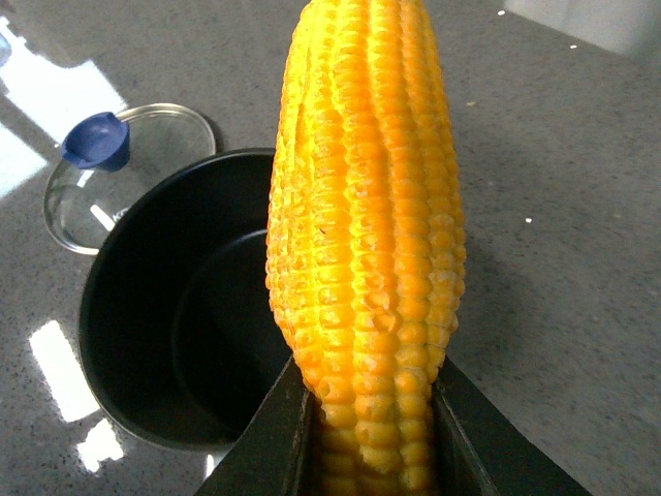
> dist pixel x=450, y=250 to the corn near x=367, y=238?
1.9 centimeters.
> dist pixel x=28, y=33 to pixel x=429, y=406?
71.6 centimeters.
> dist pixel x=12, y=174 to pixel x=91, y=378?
32.4 centimeters.
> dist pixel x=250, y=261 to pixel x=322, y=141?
23.9 centimeters.
